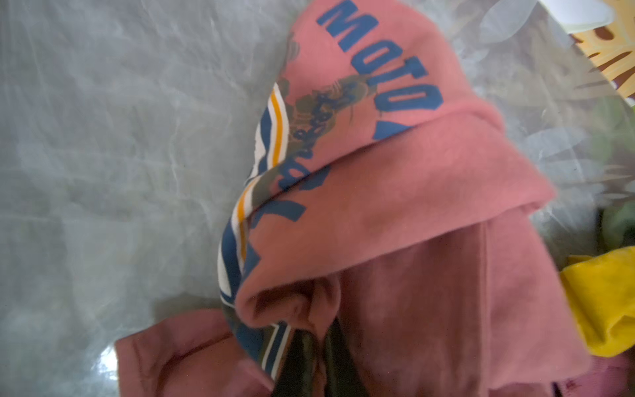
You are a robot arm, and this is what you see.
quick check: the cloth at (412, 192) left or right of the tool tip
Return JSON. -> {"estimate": "right"}
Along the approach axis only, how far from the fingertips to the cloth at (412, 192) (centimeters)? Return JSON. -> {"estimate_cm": 0.8}
